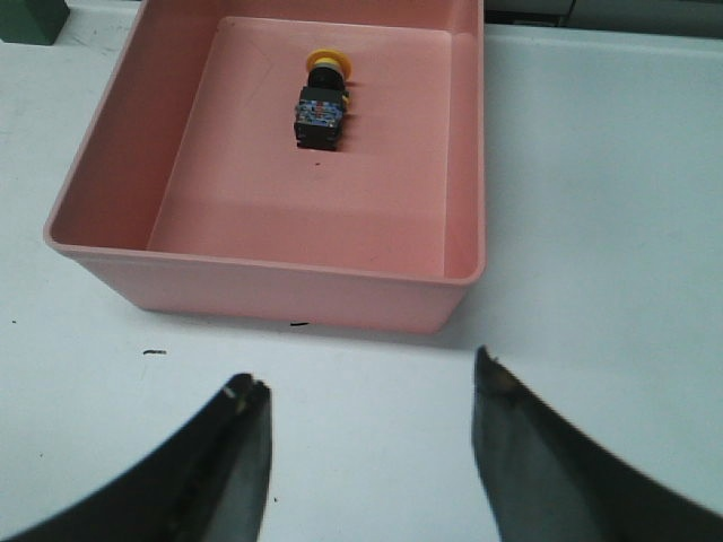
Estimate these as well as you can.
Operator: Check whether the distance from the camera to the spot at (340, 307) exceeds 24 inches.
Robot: Nope
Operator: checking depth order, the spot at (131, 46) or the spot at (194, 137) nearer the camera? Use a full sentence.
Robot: Comparing how far the spot at (131, 46) and the spot at (194, 137) are from the camera, the nearer is the spot at (131, 46).
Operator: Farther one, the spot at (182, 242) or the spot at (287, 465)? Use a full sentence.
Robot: Looking at the spot at (182, 242) and the spot at (287, 465), the one further back is the spot at (182, 242).
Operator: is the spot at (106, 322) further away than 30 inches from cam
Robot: Nope
